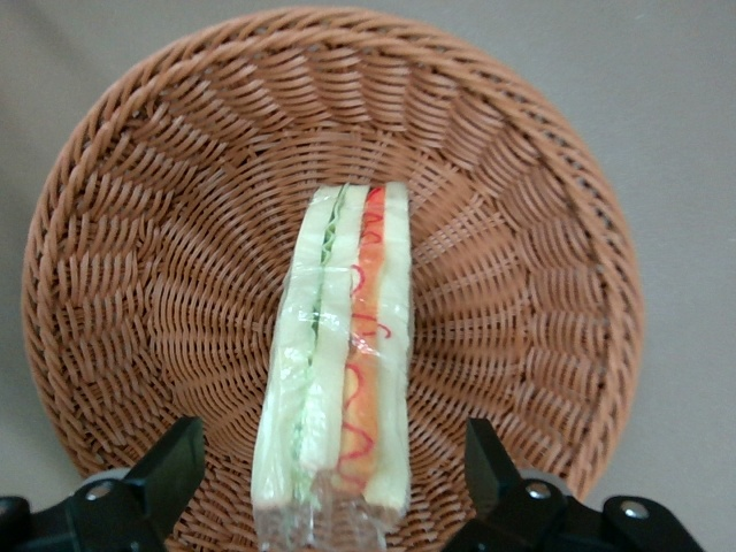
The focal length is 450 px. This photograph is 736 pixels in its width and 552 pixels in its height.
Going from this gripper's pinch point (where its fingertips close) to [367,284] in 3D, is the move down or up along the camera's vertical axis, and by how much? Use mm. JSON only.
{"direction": "up", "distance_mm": 51}

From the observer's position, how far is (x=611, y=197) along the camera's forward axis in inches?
7.24

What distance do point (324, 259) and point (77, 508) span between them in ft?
0.38

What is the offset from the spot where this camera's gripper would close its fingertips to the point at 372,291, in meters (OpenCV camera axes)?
(0.012, -0.049, 0.009)

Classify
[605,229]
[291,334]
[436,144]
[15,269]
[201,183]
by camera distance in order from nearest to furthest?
1. [291,334]
2. [605,229]
3. [436,144]
4. [201,183]
5. [15,269]

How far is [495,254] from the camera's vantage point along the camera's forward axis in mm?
234

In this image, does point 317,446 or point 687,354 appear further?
point 687,354

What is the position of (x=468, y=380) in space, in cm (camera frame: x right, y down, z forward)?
(5.4, 5.4, 24.6)

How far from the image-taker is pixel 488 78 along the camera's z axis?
182 mm

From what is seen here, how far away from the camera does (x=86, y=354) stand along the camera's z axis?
0.24 metres

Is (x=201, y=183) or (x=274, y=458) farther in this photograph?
(x=201, y=183)

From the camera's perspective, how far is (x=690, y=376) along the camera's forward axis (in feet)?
0.81

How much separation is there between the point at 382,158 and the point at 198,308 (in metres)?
0.13

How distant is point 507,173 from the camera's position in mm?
209

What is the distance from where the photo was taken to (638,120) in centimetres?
22.5

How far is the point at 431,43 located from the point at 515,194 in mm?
79

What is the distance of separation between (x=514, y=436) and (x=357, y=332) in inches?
5.16

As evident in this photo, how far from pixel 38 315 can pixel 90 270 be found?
3.2cm

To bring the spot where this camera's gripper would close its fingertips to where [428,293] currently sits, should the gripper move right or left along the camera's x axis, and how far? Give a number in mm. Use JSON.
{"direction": "right", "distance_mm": 43}

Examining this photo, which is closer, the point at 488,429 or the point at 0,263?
the point at 488,429

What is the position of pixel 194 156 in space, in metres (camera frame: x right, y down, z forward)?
(-0.093, -0.066, 0.234)

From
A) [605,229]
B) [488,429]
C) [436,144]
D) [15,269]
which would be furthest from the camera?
[15,269]

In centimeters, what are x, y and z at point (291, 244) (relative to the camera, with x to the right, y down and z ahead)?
(-4.3, -2.1, 24.3)

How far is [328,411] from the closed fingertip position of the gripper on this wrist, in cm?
2.2

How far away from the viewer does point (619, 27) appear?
0.22 meters

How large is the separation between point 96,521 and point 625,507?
0.11m

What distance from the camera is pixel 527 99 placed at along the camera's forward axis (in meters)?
0.18
